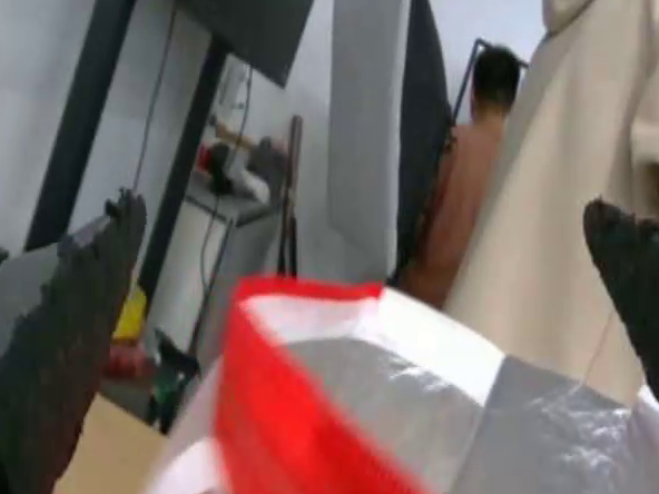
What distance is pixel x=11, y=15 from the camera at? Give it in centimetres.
72.4 centimetres
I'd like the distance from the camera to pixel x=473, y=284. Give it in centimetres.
77.3 centimetres
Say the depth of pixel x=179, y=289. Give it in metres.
1.661 metres
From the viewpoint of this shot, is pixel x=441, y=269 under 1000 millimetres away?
no
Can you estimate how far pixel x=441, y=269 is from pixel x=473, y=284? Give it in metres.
1.142 metres
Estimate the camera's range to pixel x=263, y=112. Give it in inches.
103.6 inches
